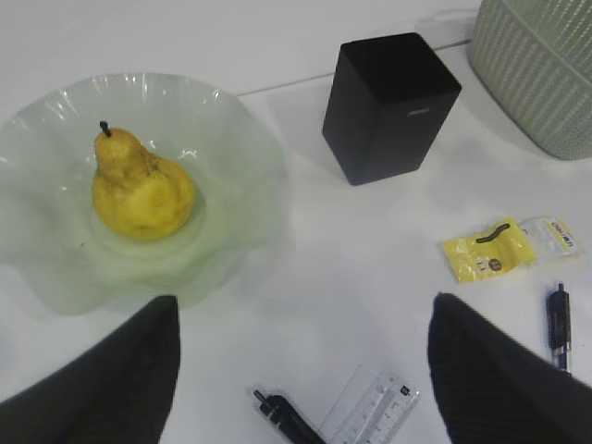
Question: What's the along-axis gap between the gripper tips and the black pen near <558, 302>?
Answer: That'd be 21.2 cm.

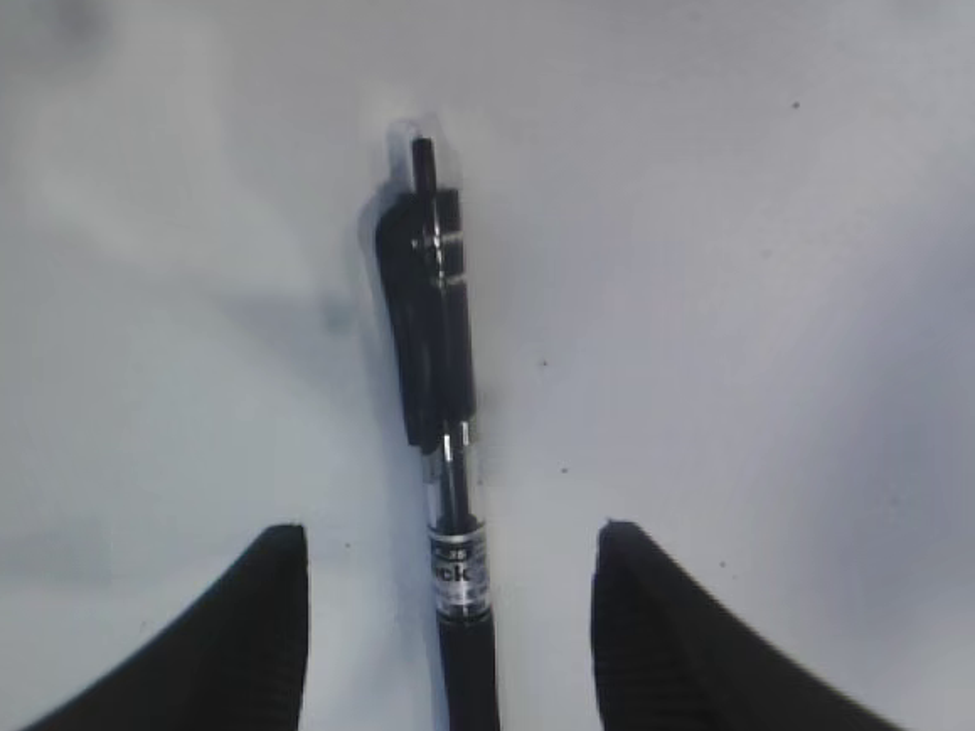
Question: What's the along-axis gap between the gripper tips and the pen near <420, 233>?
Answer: That'd be 4.4 cm.

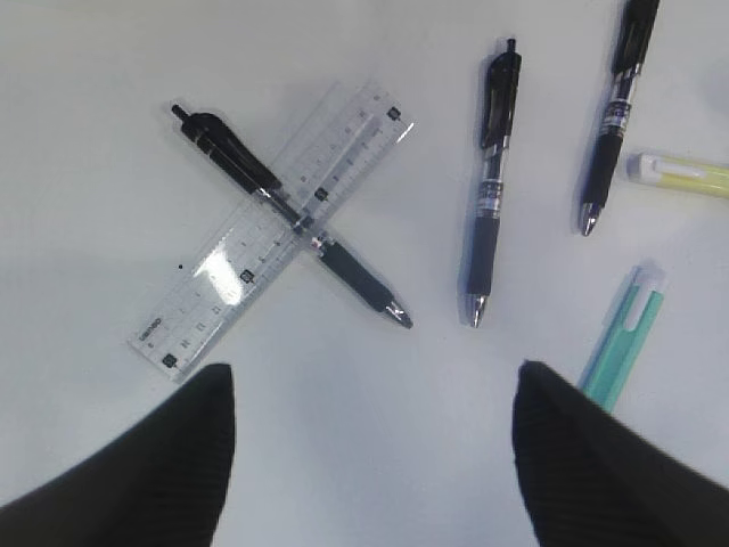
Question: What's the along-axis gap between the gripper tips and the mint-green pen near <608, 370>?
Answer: That'd be 14.2 cm.

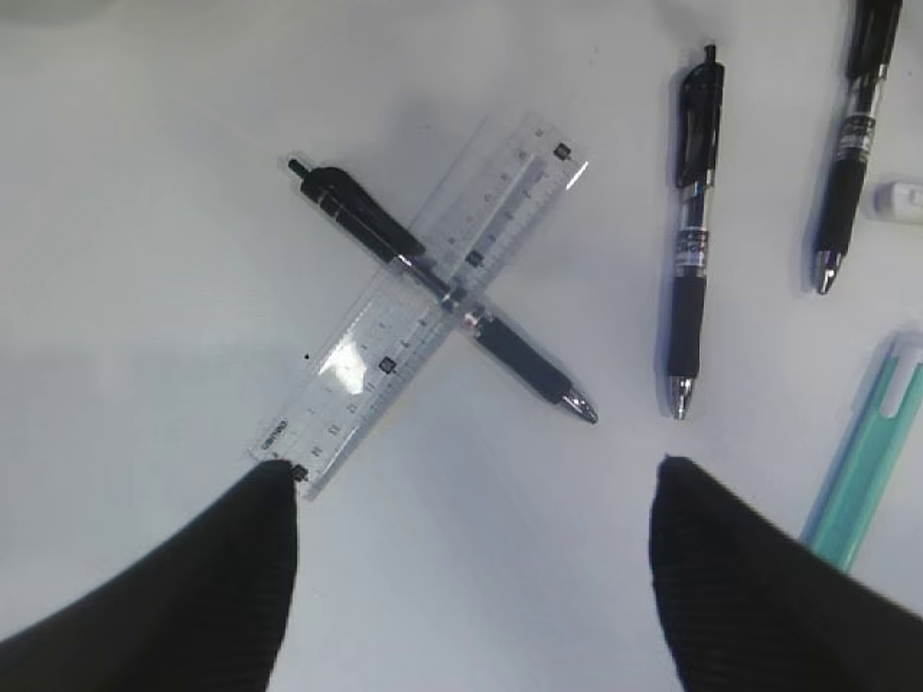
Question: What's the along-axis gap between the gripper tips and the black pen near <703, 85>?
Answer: That'd be 19.1 cm.

